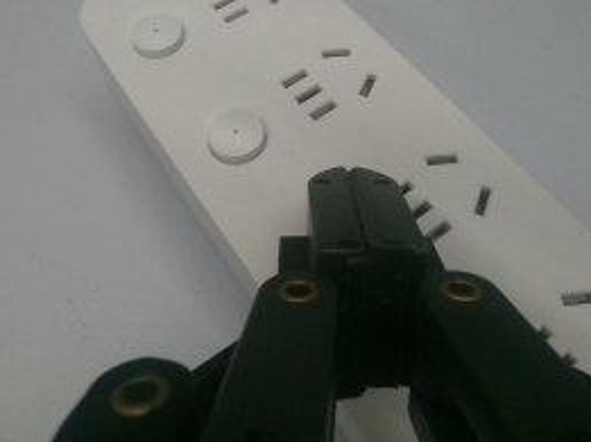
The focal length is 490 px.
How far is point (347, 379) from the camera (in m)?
0.075
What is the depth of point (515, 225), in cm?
11.0
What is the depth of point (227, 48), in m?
0.136
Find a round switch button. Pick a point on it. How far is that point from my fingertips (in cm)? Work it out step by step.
Where the fingertips would meet: pixel (332, 209), depth ≈ 11.2 cm
Round switch button: pixel (159, 28), depth ≈ 13.7 cm
Ahead = object depth - fingertip depth = 13.7 - 11.2 = 2.5 cm
Right of the fingertips ≈ -4.6 cm
Down from the fingertips ≈ -4.9 cm
Distance = sqrt(ahead^2 + right^2 + down^2) = sqrt(2.5^2 + (-4.6)^2 + (-4.9)^2) = 7.2 cm
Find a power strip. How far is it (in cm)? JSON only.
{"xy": [272, 94], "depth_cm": 12.8}
